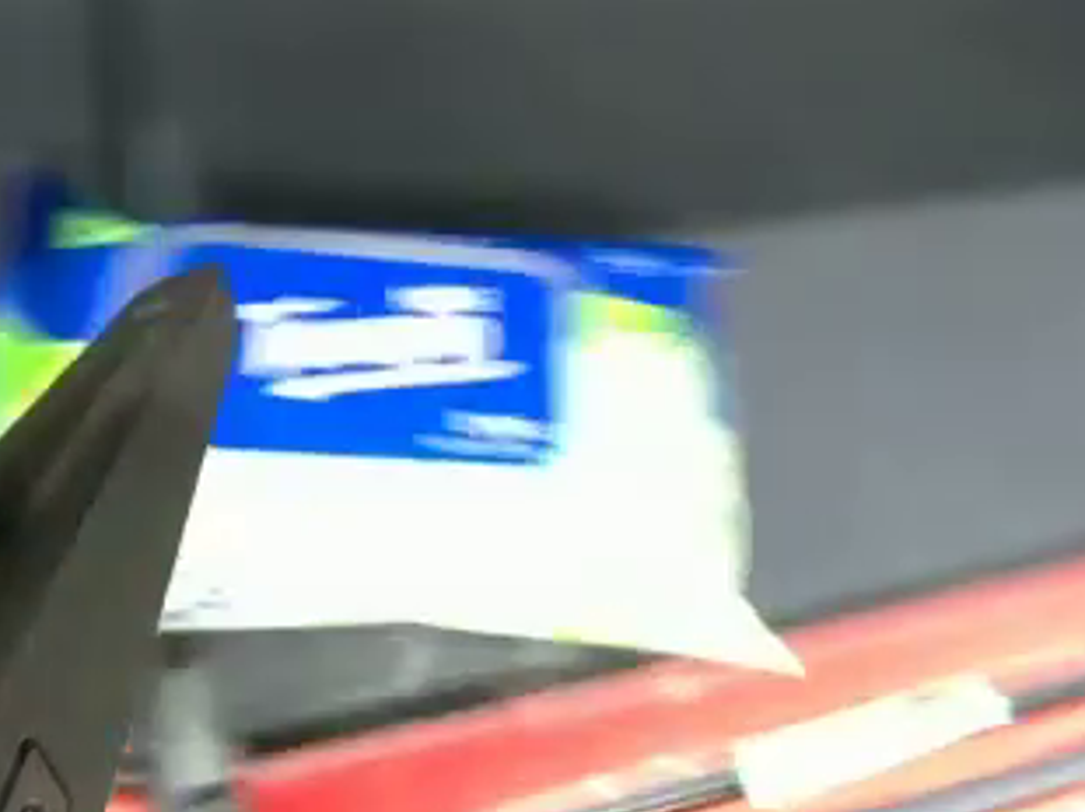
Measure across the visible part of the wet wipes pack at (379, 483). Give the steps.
Actual size ≈ 9.7 cm
Opposite edges: (367, 622), (402, 235)
Size in the image = √((402 − 367)² + (622 − 235)²) = 389 px
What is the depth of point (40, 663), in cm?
7.9
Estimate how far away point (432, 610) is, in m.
0.269
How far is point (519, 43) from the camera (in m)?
0.417
